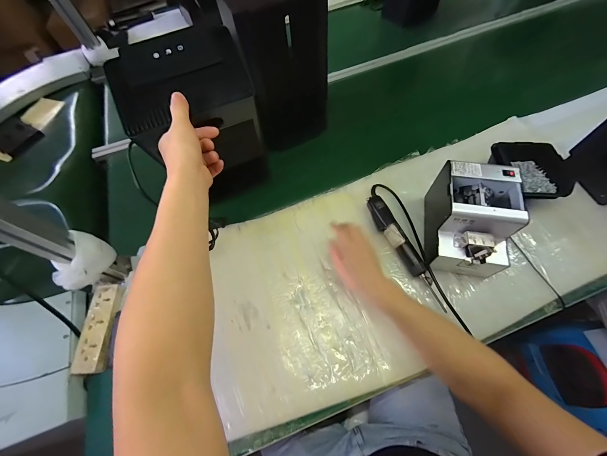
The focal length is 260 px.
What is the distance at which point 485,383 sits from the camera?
1.164ft

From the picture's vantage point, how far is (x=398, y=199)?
62.5cm

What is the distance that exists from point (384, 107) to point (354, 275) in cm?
168.6

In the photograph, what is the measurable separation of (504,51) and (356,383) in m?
1.654

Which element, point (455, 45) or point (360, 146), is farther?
point (360, 146)

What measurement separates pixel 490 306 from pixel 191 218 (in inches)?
23.38

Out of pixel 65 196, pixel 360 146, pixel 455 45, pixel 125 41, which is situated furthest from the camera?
pixel 360 146

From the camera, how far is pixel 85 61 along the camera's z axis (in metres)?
0.951

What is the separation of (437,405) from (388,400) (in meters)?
0.100

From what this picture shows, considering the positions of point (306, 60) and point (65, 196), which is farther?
point (65, 196)

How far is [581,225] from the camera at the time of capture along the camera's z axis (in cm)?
57.6

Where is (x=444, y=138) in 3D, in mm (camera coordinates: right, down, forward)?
(949, -601, 1762)

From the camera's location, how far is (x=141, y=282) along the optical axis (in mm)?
245

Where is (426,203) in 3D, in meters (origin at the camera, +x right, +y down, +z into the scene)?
(0.296, -0.059, 0.630)

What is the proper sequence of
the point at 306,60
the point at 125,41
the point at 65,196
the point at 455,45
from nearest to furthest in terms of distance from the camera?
the point at 306,60 < the point at 65,196 < the point at 125,41 < the point at 455,45

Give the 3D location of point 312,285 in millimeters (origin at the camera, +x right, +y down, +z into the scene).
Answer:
(20, 123, 562)

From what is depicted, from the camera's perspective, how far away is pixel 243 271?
582 millimetres

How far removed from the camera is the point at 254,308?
54.6 cm

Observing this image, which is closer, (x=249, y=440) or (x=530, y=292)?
(x=249, y=440)

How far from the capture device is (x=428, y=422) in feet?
1.711

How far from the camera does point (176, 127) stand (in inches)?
13.27

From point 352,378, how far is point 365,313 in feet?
0.391

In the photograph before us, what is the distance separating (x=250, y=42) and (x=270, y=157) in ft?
0.895
